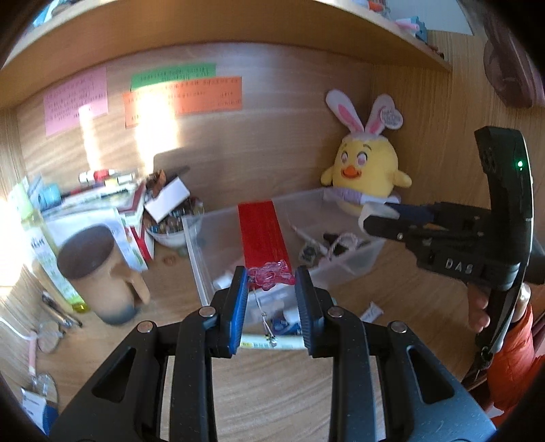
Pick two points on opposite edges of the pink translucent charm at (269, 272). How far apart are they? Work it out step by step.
Actual span ≈ 1.7 cm
Endpoints: (267, 262), (273, 287)
Apparent span = √((273 - 267)² + (287 - 262)²) = 26 px
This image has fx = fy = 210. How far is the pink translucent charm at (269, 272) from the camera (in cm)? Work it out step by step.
Depth = focal length · actual span / apparent span = 210 · 1.7 / 26 = 13.7 cm
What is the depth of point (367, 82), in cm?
38.7
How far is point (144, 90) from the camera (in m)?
0.245
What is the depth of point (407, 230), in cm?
13.8
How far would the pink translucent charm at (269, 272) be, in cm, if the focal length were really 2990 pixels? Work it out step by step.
Depth = focal length · actual span / apparent span = 2990 · 1.7 / 26 = 195.5 cm
